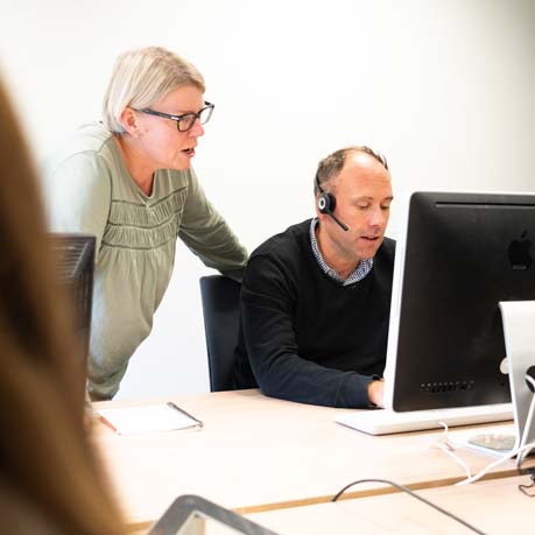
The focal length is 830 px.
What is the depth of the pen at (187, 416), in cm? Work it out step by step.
Edges: (167, 403), (202, 427)
Actual size across the line of sight ≈ 8.6 cm
Apparent size = √((202 − 167)² + (427 − 403)²) = 42 px
Distance from the camera = focal length × actual size / apparent size = 830 × 8.6 / 42 = 170.0 cm
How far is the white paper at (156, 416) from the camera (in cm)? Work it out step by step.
Edges: (102, 423), (191, 414)
Actual size across the line of sight ≈ 17.6 cm
Apparent size = √((191 − 102)² + (423 − 414)²) = 89 px
Distance from the camera = focal length × actual size / apparent size = 830 × 17.6 / 89 = 164.1 cm
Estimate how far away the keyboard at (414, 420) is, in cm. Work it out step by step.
Edges: (337, 423), (513, 414)
Actual size across the line of sight ≈ 34.8 cm
Apparent size = √((513 − 337)² + (423 − 414)²) = 176 px
Distance from the camera = focal length × actual size / apparent size = 830 × 34.8 / 176 = 164.1 cm
